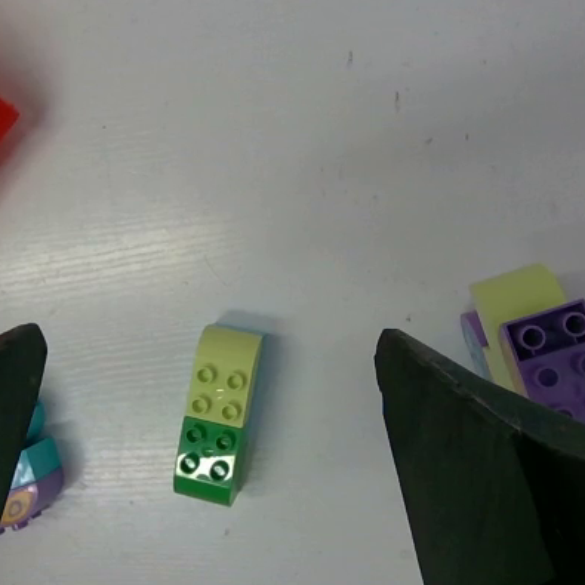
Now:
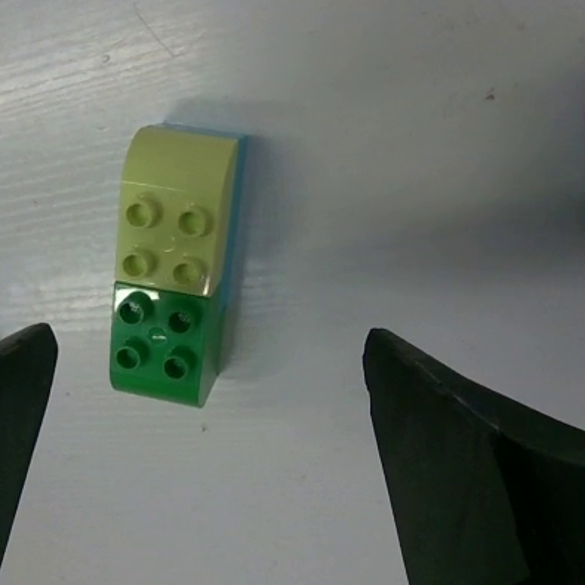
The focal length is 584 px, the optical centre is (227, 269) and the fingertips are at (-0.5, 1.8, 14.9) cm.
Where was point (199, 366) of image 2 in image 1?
[231, 474]
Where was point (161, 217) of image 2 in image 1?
[216, 377]
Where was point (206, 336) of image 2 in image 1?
[237, 456]
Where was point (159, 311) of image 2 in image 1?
[209, 436]
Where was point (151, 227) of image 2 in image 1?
[211, 383]
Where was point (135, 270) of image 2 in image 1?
[198, 409]
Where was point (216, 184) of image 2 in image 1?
[250, 359]
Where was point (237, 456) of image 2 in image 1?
[249, 555]
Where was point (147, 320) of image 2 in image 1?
[202, 441]
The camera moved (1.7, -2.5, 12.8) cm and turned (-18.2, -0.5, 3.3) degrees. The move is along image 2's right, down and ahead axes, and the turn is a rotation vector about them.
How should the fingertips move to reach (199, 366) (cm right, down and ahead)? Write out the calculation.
Same point in image 1: (231, 474)
Lens distortion: small
Without the rotation = (231, 474) rotated by (18.2, 0.5, -3.3) degrees = (242, 280)
Shift in y = 280 - 366 = -86 px
Pixels from centre = 280 - 269 = 11 px
Depth = (focal length · move down - pixels from centre · move ahead) / shift = (584 · (-2.5) - 11 · 12.8) / (-86) = (-1460 - 140.8) / (-86) = -1600.8 / (-86) = 18.6 cm
Right of the camera = (x - centre x) · depth / focal length = (199 - 227) · 18.6 / 584 = -0.9 cm
Down from the camera = (y - centre y) · depth / focal length = (366 - 269) · 18.6 / 584 = 3.1 cm
Offset = (right, down, depth) - fingertips = (-0.9, 3.1, 18.6) - (-0.5, 1.8, 14.9) = (-0.4, 1.3, 3.7) cm
Between the fingers? no
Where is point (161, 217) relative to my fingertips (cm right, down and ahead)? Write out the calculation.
Same point in image 1: (216, 377)
Lens distortion: small
Without the rotation = (216, 377) rotated by (18.2, 0.5, -3.3) degrees = (222, 190)
Shift in x = 222 - 161 = 61 px
Pixels from centre = 222 - 227 = -5 px
Depth = (focal length · move right - pixels from centre · move ahead) / shift = (584 · 1.7 - (-5) · 12.8) / 61 = (992.8 - (-64)) / 61 = 1056.8 / 61 = 17.3 cm
Right of the camera = (x - centre x) · depth / focal length = (161 - 227) · 17.3 / 584 = -2.0 cm
Down from the camera = (y - centre y) · depth / focal length = (217 - 269) · 17.3 / 584 = -1.5 cm
Offset = (right, down, depth) - fingertips = (-2.0, -1.5, 17.3) - (-0.5, 1.8, 14.9) = (-1.5, -3.3, 2.4) cm
Between the fingers? no
